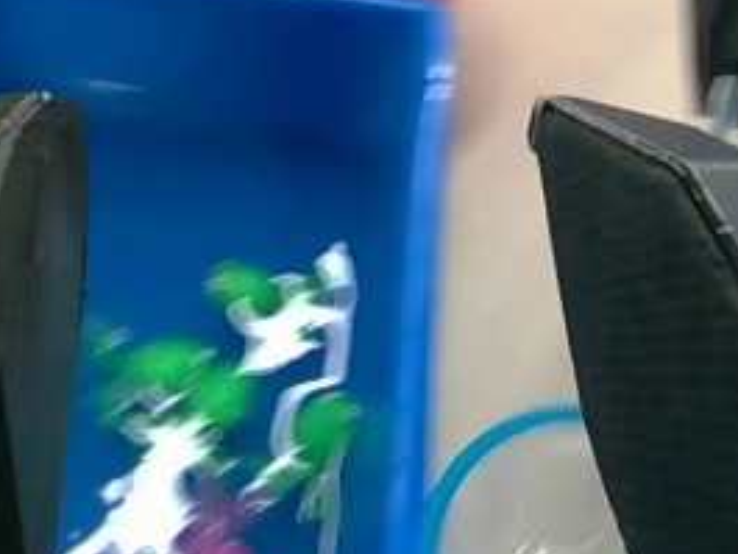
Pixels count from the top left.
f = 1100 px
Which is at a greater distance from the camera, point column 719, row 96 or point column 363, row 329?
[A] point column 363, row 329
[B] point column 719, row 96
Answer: [A] point column 363, row 329
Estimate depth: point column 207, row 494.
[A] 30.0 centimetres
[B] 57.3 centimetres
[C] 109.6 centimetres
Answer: [A] 30.0 centimetres
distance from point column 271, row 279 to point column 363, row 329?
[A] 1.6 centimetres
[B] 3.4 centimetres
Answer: [B] 3.4 centimetres
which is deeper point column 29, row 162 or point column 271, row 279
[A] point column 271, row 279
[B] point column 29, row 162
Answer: [A] point column 271, row 279
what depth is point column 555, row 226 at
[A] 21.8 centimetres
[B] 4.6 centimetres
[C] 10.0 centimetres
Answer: [C] 10.0 centimetres
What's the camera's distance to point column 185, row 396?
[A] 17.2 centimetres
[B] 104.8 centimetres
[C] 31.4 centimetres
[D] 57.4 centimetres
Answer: [C] 31.4 centimetres
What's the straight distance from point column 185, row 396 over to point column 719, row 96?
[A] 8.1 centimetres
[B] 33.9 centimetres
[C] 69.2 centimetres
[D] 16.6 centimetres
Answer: [D] 16.6 centimetres
